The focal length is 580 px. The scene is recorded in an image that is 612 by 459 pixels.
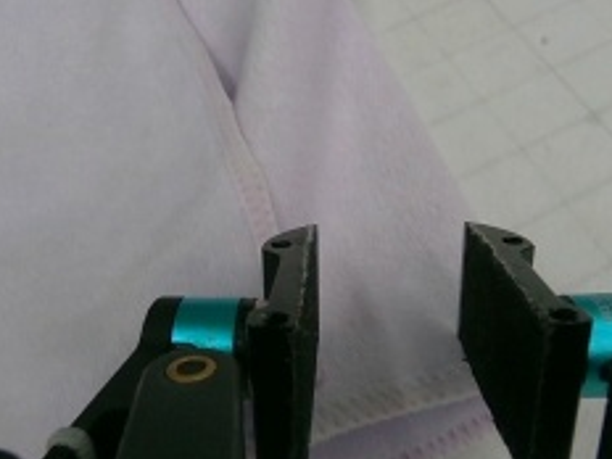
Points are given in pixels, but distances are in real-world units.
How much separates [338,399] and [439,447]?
1.00 inches

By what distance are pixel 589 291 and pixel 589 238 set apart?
0.014 metres

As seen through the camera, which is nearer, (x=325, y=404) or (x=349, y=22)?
(x=325, y=404)

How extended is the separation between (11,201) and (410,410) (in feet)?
0.397

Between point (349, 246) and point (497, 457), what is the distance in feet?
0.182

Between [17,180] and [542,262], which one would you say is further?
[17,180]

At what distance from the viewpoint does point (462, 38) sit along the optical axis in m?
0.173

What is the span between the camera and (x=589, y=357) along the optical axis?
73mm

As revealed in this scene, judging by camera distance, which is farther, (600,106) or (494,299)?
(600,106)

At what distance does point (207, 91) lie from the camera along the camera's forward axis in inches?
6.61

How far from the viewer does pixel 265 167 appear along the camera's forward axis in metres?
0.150

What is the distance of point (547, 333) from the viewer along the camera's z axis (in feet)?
0.228

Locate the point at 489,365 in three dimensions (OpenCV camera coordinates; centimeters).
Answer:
(2.9, 2.1, 8.8)

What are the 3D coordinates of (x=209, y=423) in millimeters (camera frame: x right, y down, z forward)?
(-10, 21, 61)

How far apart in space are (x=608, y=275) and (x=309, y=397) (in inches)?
3.44

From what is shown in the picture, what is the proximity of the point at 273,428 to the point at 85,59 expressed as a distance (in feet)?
0.482

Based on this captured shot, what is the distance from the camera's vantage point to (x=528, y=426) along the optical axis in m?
0.073

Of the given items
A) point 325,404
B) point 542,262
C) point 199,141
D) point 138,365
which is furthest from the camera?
point 199,141

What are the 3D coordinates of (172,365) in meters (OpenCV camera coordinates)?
(-0.016, 0.017, 0.071)

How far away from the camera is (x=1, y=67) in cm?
18.4

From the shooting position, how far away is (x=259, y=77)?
16.6cm

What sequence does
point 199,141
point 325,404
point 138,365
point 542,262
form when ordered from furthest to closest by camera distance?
point 199,141
point 542,262
point 325,404
point 138,365

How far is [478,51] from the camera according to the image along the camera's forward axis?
16.9 cm
